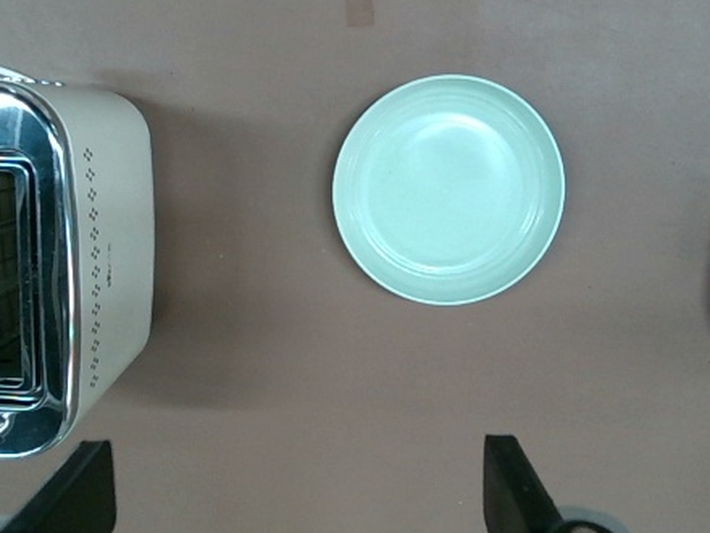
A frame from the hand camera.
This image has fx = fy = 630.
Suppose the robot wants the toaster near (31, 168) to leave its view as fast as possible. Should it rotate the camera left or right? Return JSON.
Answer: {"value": "right"}
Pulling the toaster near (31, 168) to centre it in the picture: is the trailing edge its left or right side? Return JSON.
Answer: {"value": "left"}
